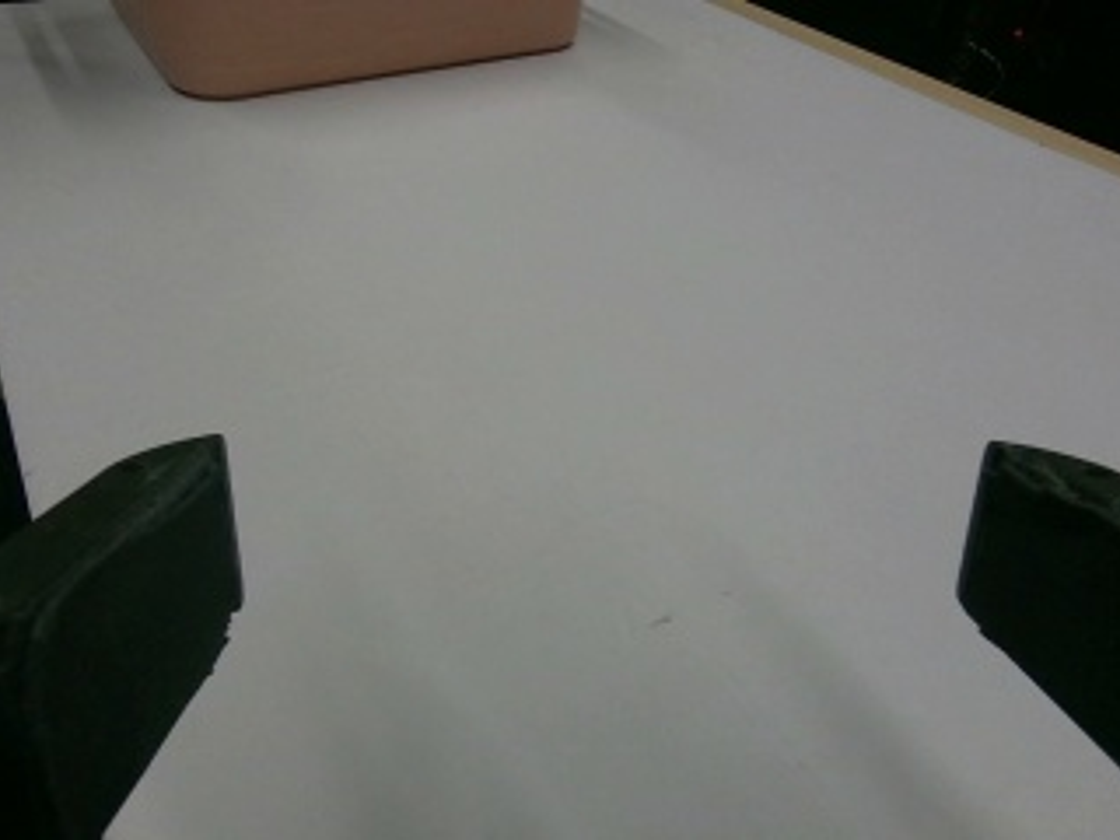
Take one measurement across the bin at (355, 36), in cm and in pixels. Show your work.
Actual span ≈ 23.1 cm
Opposite edges: (145, 50), (558, 50)
Span in the image = 558 - 145 = 413 px
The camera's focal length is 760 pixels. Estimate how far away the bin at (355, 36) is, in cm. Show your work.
Depth = focal length × actual span / span in the image = 760 × 23.1 / 413 = 42.5 cm
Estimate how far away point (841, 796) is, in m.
0.156
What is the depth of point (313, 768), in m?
0.153
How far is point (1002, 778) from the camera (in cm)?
16.0
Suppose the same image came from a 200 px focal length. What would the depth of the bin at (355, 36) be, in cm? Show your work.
Depth = focal length × actual span / span in the image = 200 × 23.1 / 413 = 11.2 cm
